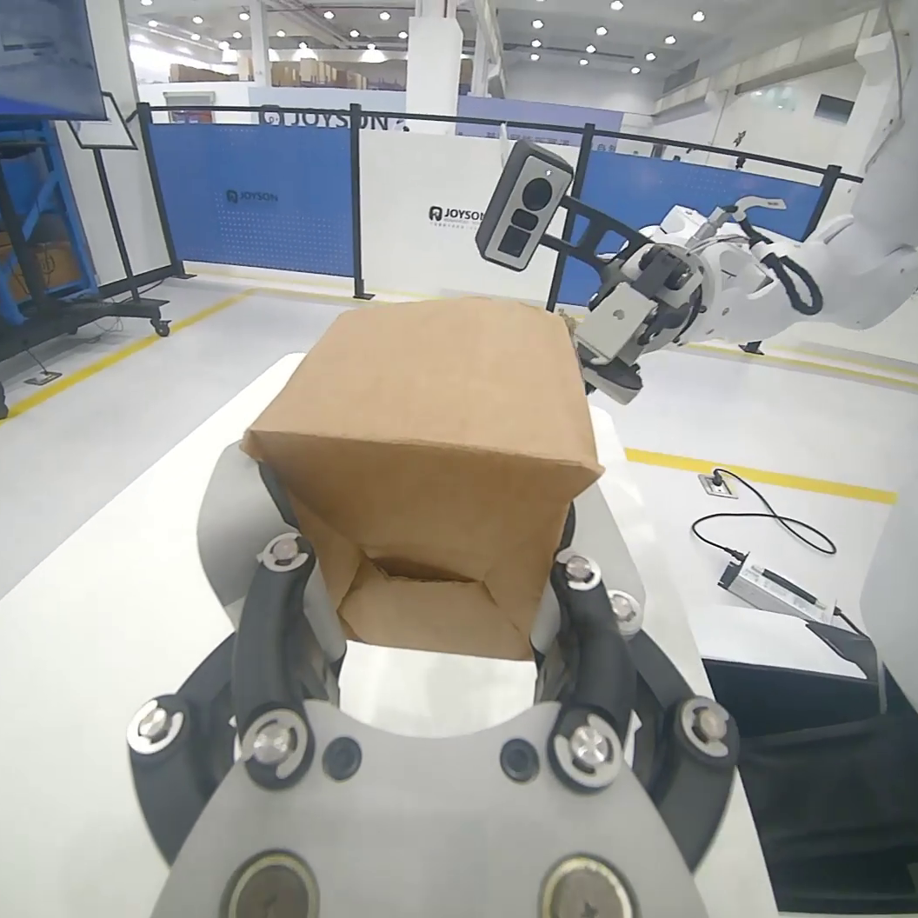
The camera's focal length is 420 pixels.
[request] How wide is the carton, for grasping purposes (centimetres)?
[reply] 7.8
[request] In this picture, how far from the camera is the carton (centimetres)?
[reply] 9.3
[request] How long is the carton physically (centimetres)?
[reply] 10.9
